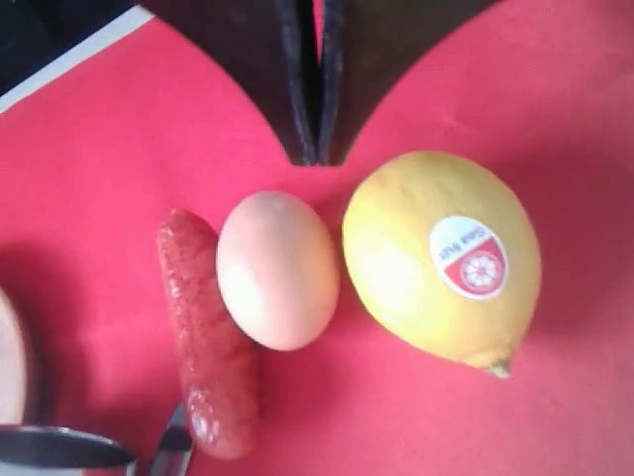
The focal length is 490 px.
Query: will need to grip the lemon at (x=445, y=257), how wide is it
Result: roughly 5.7 cm
